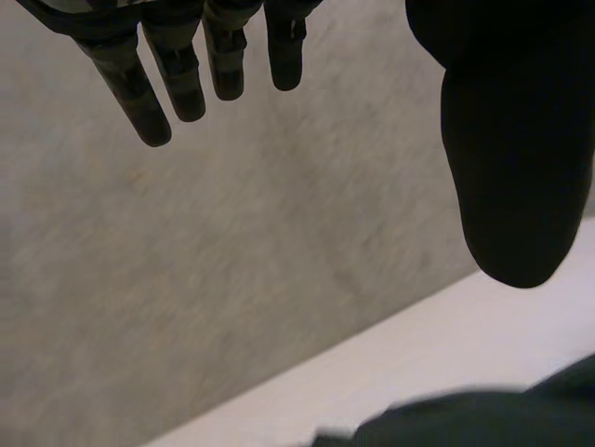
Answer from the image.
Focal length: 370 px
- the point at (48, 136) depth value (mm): 557
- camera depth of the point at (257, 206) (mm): 650
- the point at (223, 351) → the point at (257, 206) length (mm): 256
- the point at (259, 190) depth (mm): 653
